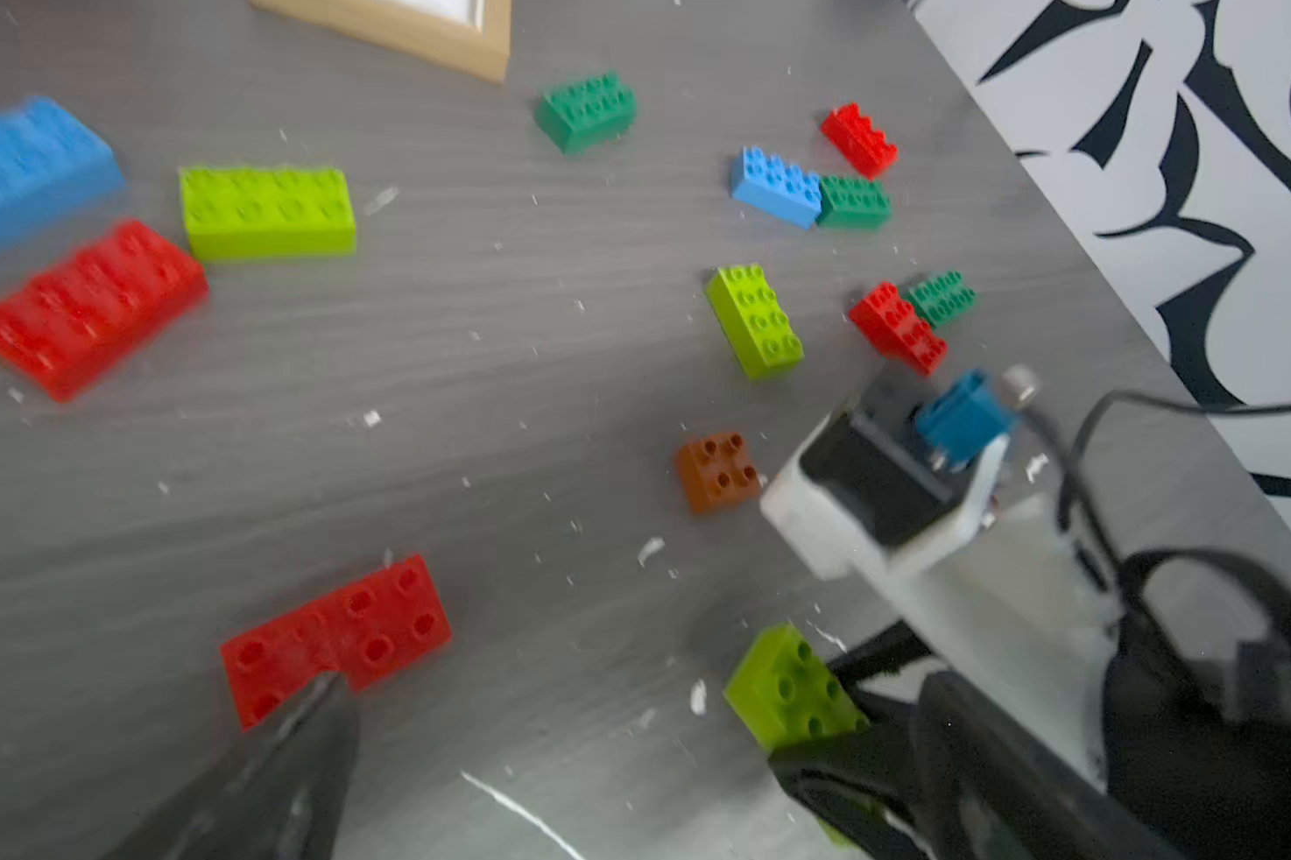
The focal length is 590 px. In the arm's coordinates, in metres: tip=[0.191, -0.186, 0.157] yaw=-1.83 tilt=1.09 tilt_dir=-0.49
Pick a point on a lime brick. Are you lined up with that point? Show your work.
Lime brick: at (250, 212)
Spot straight below the gripper: (465, 749)
Gap right in the picture ≈ -0.120 m
Gap up in the picture ≈ 0.183 m
Picture right, in the arm's axes = (cos(yaw), sin(yaw)) = (cos(-1.83), sin(-1.83)) = (-0.256, -0.967)
Picture up, in the arm's axes = (-sin(yaw), cos(yaw)) = (0.967, -0.256)
Move = gap right × picture right + gap up × picture up = -0.120 × (-0.256, -0.967) + 0.183 × (0.967, -0.256) = (0.208, 0.069) m
Goal = tip + move = (0.191, -0.186) + (0.208, 0.069) = (0.399, -0.117) m
Distance to move = √(0.208² + 0.069²) = 0.219 m
Lined up (within 0.02 m)? 0.219 ≥ 0.02, so no
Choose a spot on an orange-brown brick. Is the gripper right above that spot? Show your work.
Orange-brown brick: at (716, 471)
Spot straight below the gripper: (465, 749)
Gap right in the picture ≈ 0.101 m
Gap up in the picture ≈ 0.107 m
Picture right, in the arm's axes = (cos(yaw), sin(yaw)) = (cos(-1.83), sin(-1.83)) = (-0.256, -0.967)
Picture up, in the arm's axes = (-sin(yaw), cos(yaw)) = (0.967, -0.256)
Move = gap right × picture right + gap up × picture up = 0.101 × (-0.256, -0.967) + 0.107 × (0.967, -0.256) = (0.078, -0.125) m
Goal = tip + move = (0.191, -0.186) + (0.078, -0.125) = (0.269, -0.311) m
Distance to move = √(0.078² + (-0.125)²) = 0.147 m
Lined up (within 0.02 m)? 0.147 ≥ 0.02, so no
